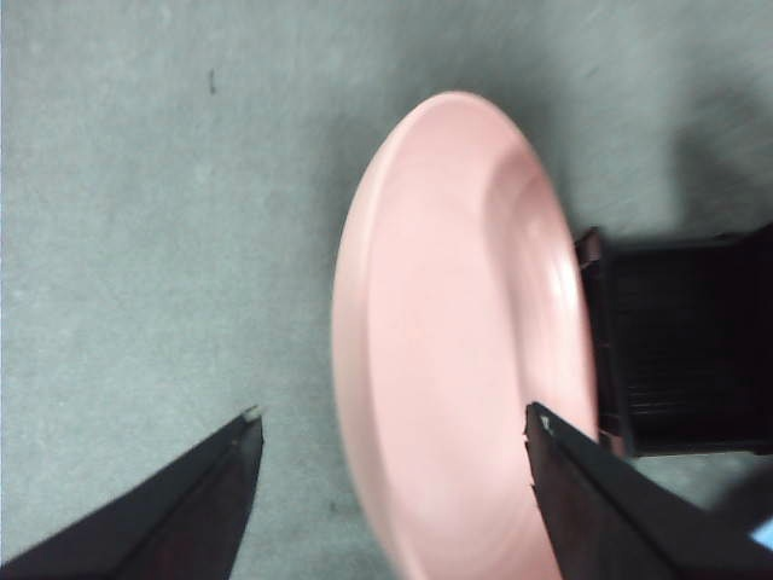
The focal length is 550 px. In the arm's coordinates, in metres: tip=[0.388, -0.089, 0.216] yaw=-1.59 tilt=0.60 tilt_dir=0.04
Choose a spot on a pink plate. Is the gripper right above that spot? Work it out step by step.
Pink plate: pixel (458, 326)
Where the gripper would land: (408, 423)
Error right in the picture ≈ 0.023 m
Error up in the picture ≈ 0.042 m
Picture right, in the arm's axes = (cos(yaw), sin(yaw)) = (cos(-1.59), sin(-1.59)) = (-0.019, -1.000)
Picture up, in the arm's axes = (-sin(yaw), cos(yaw)) = (1.000, -0.019)
Move = error right × picture right + error up × picture up = 0.023 × (-0.019, -1.000) + 0.042 × (1.000, -0.019) = (0.042, -0.024) m
Goal = tip + move = (0.388, -0.089) + (0.042, -0.024) = (0.430, -0.113) m
Length of the move = √(0.042² + (-0.024)²) = 0.048 m
Lined up (within 0.02 m)? 0.048 ≥ 0.02, so no
